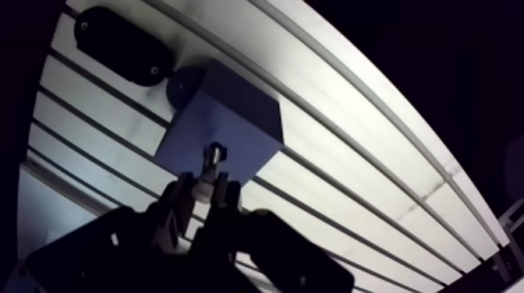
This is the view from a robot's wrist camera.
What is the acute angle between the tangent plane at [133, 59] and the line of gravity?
82 deg
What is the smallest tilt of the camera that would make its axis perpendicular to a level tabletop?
34 deg
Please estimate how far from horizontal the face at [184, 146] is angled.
3 deg
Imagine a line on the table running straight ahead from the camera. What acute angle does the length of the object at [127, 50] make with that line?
51 deg
